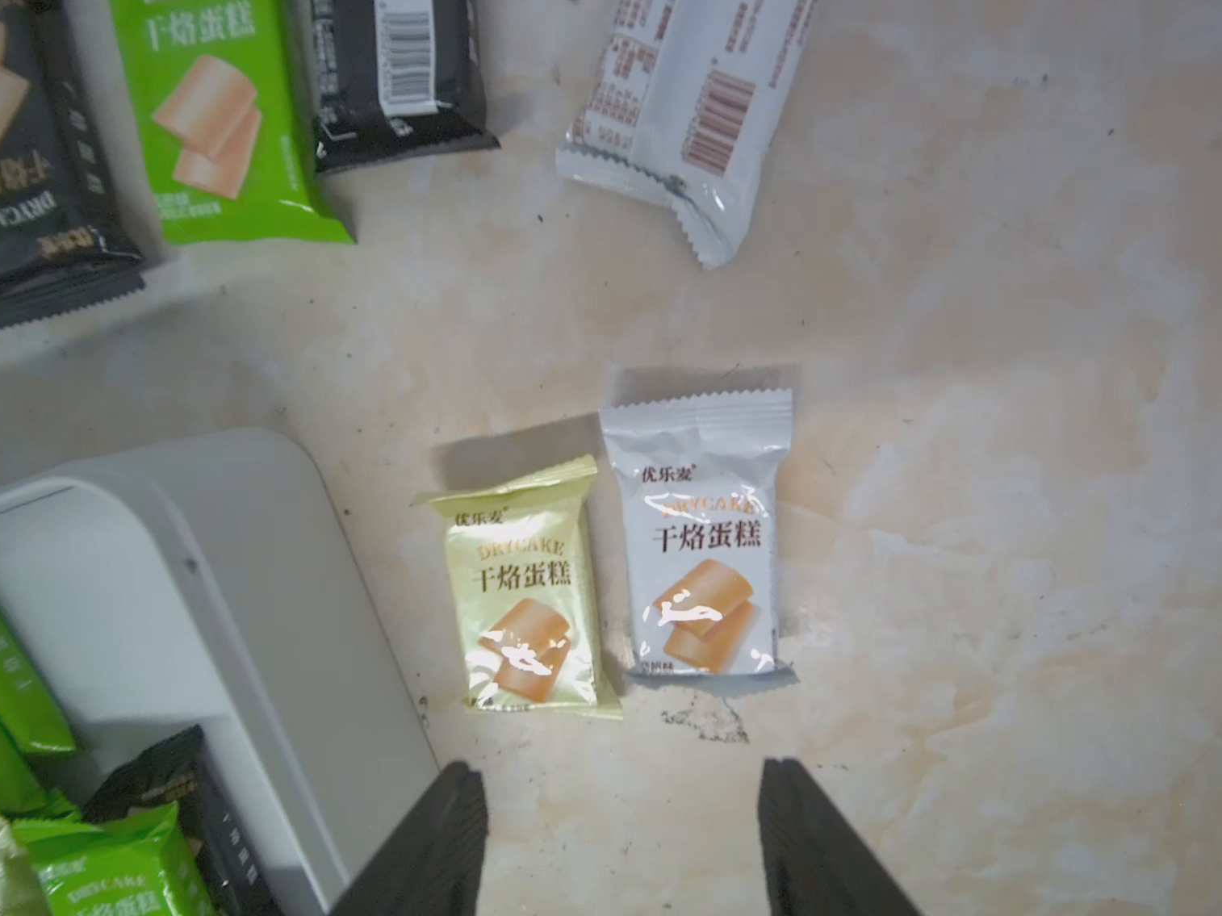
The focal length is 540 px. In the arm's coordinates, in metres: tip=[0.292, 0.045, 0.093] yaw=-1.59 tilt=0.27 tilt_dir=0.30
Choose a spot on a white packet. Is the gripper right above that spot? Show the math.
White packet: pixel (692, 89)
Spot straight below the gripper: (649, 582)
Error right in the image ~ 0.009 m
Error up in the image ~ 0.124 m
Image right, in the arm's axes = (cos(yaw), sin(yaw)) = (cos(-1.59), sin(-1.59)) = (-0.019, -1.000)
Image up, in the arm's axes = (-sin(yaw), cos(yaw)) = (1.000, -0.019)
Move = error right * image right + error up * image up = 0.009 * (-0.019, -1.000) + 0.124 * (1.000, -0.019) = (0.124, -0.011) m
Goal = tip + move = (0.292, 0.045) + (0.124, -0.011) = (0.416, 0.034) m
Length of the move = sqrt(0.124**2 + (-0.011)**2) = 0.124 m
Lined up (within 0.02 m)? 0.124 >= 0.02, so no
